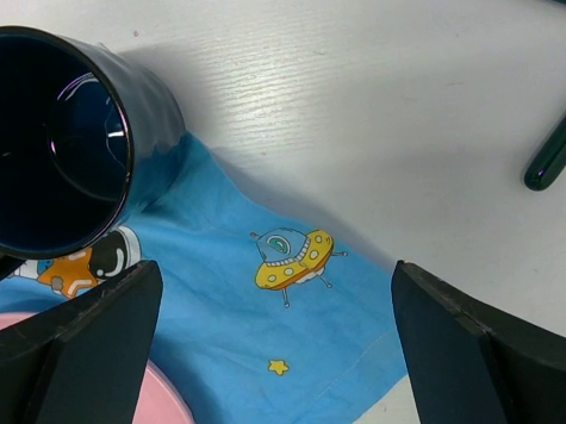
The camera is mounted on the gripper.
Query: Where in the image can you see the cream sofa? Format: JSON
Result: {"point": null}
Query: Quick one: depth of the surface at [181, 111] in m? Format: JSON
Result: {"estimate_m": 0.253}
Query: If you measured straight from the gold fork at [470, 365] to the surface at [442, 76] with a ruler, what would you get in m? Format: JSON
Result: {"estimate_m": null}
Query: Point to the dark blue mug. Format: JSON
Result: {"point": [28, 149]}
